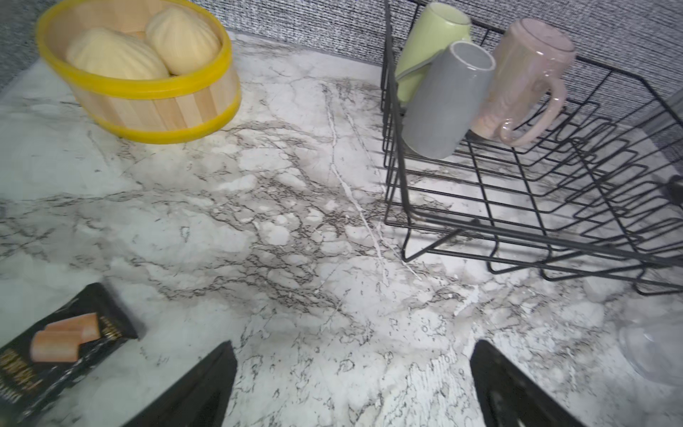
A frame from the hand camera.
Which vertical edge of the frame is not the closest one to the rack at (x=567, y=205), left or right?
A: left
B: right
A
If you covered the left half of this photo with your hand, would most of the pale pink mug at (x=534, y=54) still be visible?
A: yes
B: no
A
